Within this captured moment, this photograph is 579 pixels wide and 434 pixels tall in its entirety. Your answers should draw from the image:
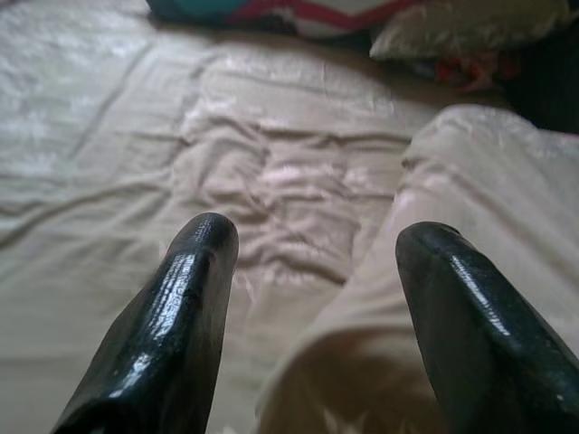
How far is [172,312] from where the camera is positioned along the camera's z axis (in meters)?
0.06

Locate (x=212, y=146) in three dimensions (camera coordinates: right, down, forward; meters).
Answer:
(-0.130, -0.116, 0.596)

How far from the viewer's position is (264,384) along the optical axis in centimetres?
34.2

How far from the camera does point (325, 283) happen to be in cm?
44.2

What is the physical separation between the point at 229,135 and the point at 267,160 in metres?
0.09

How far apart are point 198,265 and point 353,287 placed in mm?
306

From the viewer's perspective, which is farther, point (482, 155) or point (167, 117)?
point (167, 117)

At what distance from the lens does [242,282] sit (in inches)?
16.68

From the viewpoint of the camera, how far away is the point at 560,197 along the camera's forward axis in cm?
45.1

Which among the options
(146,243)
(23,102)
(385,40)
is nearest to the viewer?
(146,243)

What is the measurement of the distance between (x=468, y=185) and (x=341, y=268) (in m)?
0.19

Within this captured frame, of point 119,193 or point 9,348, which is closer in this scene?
point 9,348

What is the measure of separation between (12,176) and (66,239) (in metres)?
0.14

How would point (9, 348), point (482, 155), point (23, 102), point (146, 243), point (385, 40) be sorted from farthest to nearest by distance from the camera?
1. point (385, 40)
2. point (23, 102)
3. point (482, 155)
4. point (146, 243)
5. point (9, 348)

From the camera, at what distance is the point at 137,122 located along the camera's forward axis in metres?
0.61

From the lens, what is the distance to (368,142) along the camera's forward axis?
2.225 ft

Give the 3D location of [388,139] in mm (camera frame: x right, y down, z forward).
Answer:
(182, -149, 692)

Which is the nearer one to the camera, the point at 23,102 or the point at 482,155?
the point at 482,155

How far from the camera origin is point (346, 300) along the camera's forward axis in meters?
0.33

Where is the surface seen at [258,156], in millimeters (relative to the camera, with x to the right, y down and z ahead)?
(-55, -100, 601)

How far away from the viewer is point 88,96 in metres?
0.64

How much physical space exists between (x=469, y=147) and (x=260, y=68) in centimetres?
49.5

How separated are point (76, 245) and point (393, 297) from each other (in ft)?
1.16
